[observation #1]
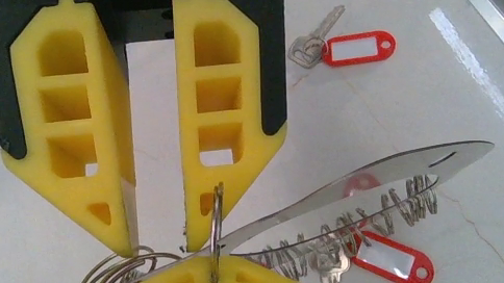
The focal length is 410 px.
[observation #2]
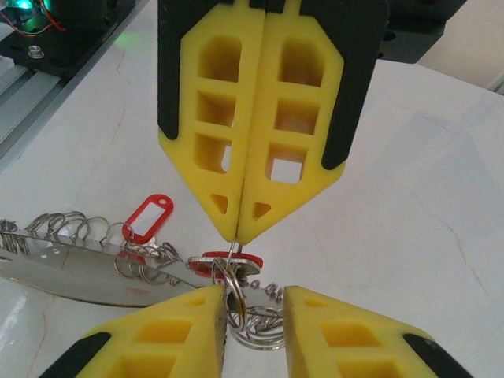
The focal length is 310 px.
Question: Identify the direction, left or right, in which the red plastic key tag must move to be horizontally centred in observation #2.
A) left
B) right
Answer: B)

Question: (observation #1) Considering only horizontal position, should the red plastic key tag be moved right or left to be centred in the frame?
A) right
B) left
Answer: B)

